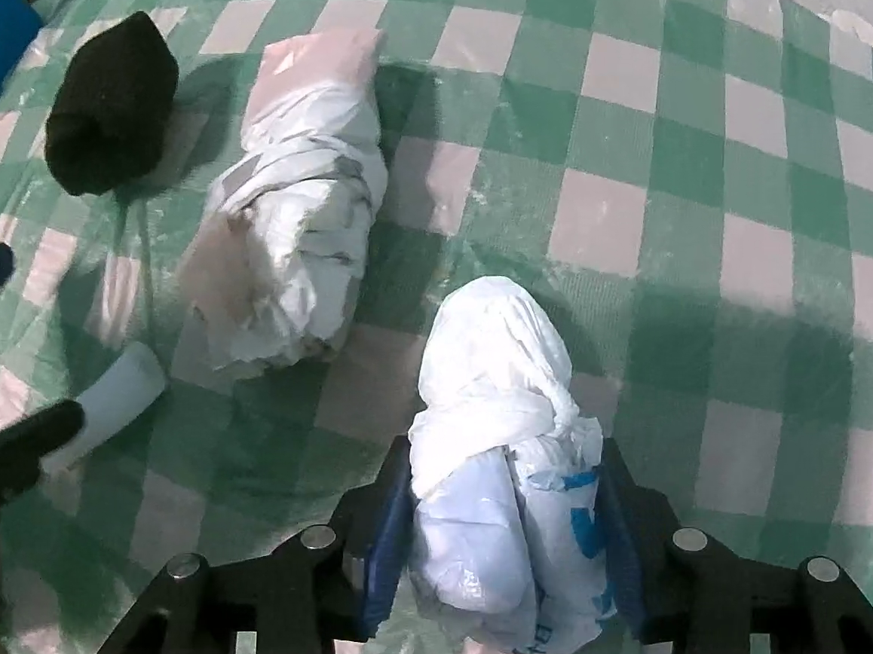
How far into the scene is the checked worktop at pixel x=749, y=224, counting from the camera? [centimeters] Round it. 15
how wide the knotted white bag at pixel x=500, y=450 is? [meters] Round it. 0.04
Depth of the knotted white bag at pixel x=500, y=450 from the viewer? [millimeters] 92
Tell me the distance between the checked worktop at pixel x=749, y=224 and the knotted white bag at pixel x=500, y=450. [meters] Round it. 0.13
